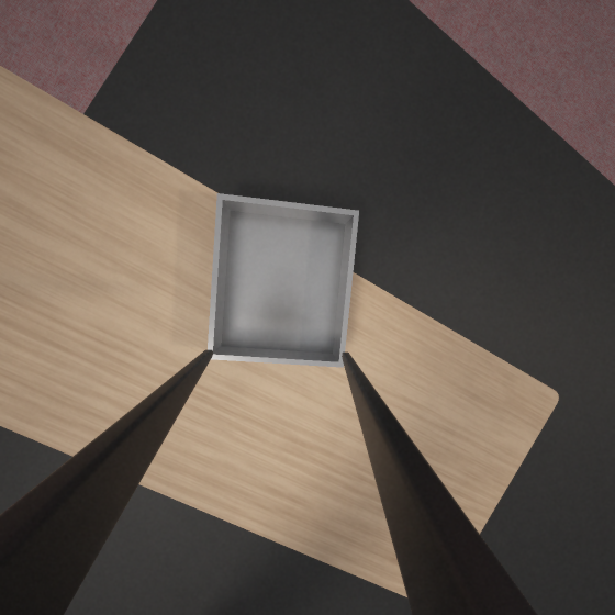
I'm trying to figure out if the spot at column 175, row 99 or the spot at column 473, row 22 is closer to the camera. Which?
the spot at column 175, row 99
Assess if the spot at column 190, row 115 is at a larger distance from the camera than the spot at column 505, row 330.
no
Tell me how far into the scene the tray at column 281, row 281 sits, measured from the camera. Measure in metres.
0.259m
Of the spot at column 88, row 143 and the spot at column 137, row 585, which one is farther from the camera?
the spot at column 137, row 585
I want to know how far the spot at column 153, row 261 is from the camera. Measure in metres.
0.249m
